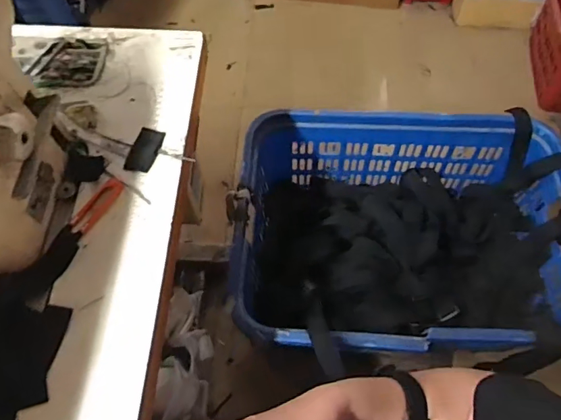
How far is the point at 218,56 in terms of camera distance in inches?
62.57

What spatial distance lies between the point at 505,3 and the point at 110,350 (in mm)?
1479

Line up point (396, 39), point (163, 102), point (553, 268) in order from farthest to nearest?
point (396, 39) > point (553, 268) > point (163, 102)

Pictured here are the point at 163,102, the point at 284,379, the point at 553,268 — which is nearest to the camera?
the point at 163,102

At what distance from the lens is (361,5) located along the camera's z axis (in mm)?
1597

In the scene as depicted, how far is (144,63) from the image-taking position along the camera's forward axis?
2.050ft

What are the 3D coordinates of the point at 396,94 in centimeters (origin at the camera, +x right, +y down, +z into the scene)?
(38.8, -38.8, 152.3)

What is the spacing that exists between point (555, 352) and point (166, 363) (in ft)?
1.699

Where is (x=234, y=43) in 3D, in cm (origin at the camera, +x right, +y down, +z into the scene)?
(-15.6, -57.2, 159.5)

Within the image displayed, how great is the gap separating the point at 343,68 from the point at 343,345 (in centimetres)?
107.1

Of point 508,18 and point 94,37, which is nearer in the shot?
point 94,37

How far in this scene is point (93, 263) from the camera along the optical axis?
50.3 centimetres

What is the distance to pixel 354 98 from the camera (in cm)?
148.5

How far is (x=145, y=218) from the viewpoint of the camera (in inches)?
20.72

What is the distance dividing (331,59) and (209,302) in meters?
0.871

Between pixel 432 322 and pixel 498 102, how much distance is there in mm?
932

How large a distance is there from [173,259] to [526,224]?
699 mm

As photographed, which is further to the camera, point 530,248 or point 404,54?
point 404,54

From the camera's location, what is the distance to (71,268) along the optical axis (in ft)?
1.642

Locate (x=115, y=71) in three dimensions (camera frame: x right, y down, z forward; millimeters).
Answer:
(-215, -182, 621)

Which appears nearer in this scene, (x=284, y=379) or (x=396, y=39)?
(x=284, y=379)

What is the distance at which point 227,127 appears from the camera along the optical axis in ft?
4.664

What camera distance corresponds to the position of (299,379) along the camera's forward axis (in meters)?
1.181
